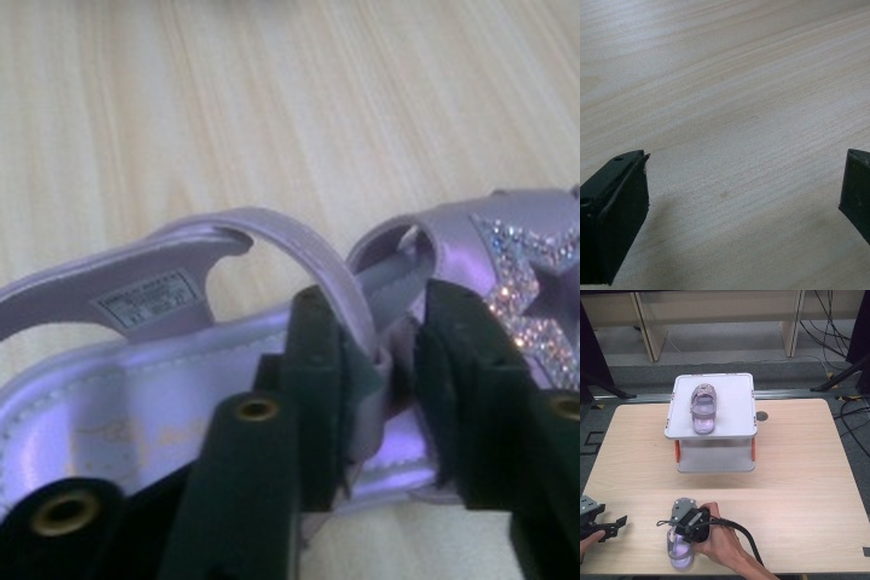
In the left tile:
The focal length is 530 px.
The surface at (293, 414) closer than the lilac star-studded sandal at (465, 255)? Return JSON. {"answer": true}
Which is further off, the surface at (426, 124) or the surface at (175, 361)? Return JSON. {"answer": "surface at (426, 124)"}
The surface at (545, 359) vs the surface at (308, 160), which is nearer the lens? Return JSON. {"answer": "surface at (545, 359)"}
